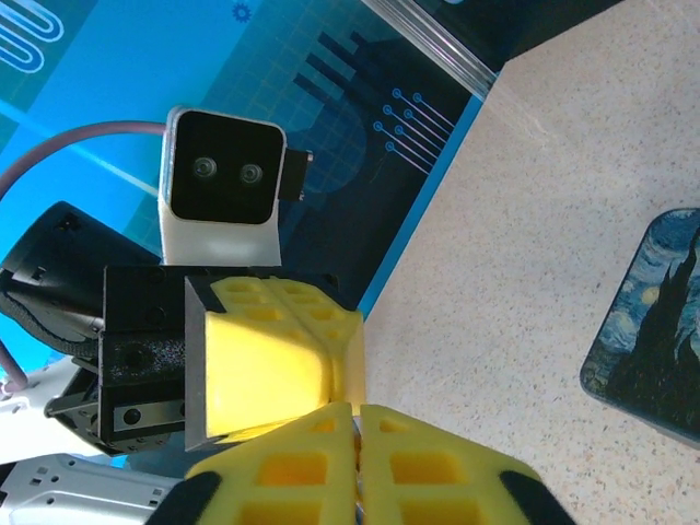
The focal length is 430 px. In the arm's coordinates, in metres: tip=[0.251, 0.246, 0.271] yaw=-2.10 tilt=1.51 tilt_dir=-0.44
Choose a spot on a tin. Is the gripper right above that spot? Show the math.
Tin: at (655, 327)
Going straight down, the gripper lands: below the image
Gap right in the image ≈ 0.038 m
Gap up in the image ≈ 0.124 m
Image right, in the arm's axes = (cos(yaw), sin(yaw)) = (cos(-2.10), sin(-2.10)) = (-0.505, -0.863)
Image up, in the arm's axes = (-sin(yaw), cos(yaw)) = (0.863, -0.505)
Move = gap right * image right + gap up * image up = 0.038 * (-0.505, -0.863) + 0.124 * (0.863, -0.505) = (0.088, -0.095) m
Goal = tip + move = (0.251, 0.246) + (0.088, -0.095) = (0.339, 0.151) m
Length of the move = sqrt(0.088^2 + (-0.095)^2) = 0.129 m
Lined up (within 0.02 m)? 0.129 >= 0.02, so no
